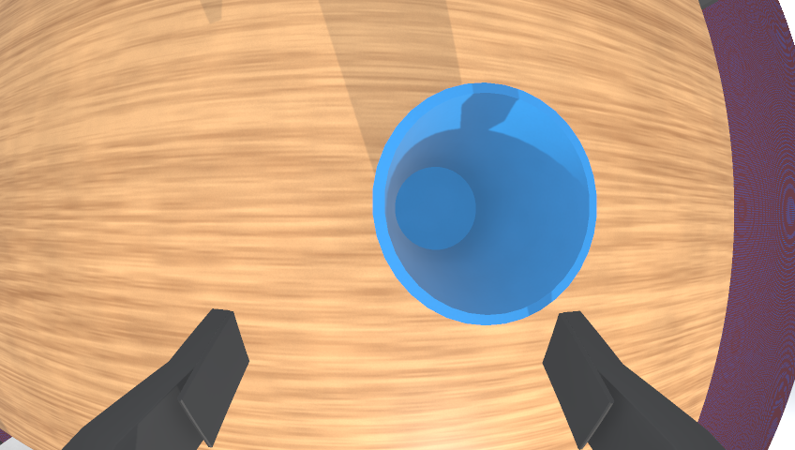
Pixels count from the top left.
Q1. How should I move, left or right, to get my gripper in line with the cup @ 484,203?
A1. right

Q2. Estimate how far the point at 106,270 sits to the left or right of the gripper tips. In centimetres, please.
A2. 17.2 cm to the left

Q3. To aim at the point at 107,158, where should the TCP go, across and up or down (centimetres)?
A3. 17.1 cm to the left; 3.7 cm up

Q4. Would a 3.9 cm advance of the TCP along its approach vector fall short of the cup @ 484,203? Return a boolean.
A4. true

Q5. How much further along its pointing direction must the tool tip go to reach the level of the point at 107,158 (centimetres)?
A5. approximately 8.9 cm

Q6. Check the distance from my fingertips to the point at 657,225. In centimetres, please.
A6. approximately 20.6 cm

